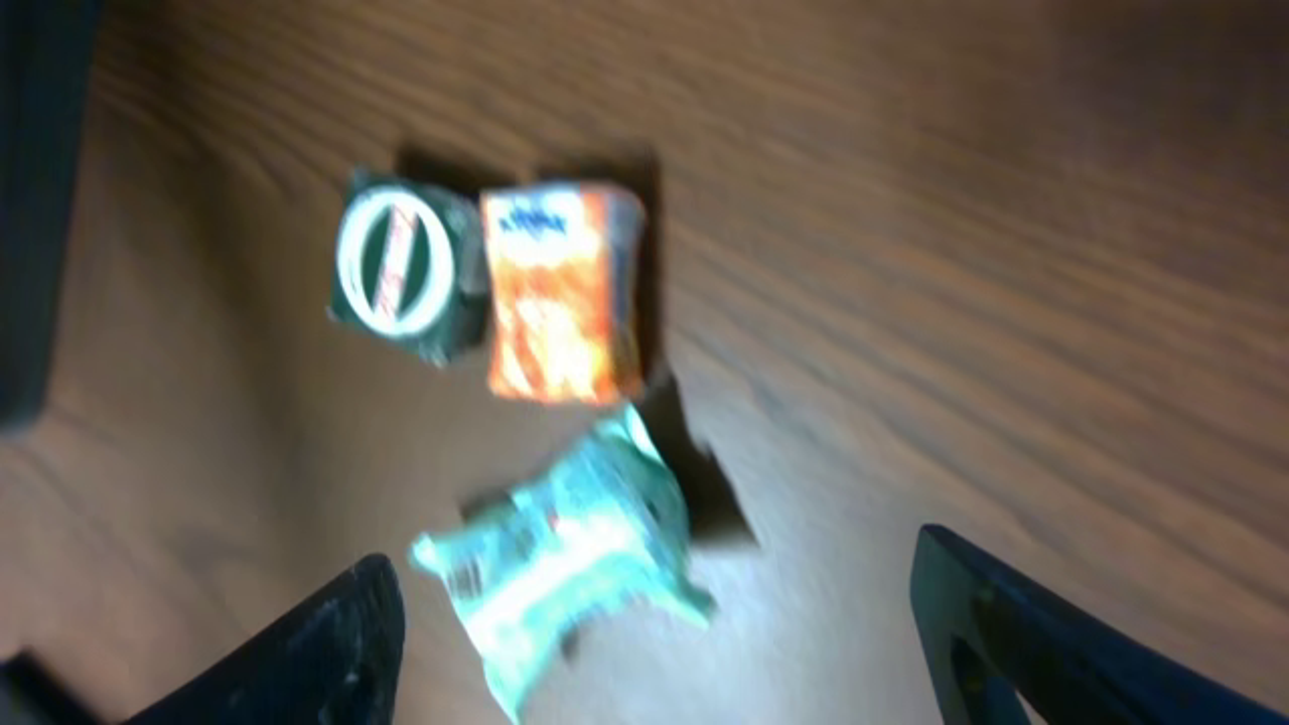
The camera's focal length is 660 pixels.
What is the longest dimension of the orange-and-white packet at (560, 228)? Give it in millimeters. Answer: 76 mm.
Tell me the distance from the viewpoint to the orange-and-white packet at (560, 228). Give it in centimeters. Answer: 22.2 cm.
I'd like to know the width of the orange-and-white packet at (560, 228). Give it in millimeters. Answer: 50 mm.
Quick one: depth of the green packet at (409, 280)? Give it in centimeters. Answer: 25.6 cm.
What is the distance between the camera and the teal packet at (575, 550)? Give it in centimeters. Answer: 22.6 cm.
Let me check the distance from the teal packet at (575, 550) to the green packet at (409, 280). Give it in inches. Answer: 4.8 in.
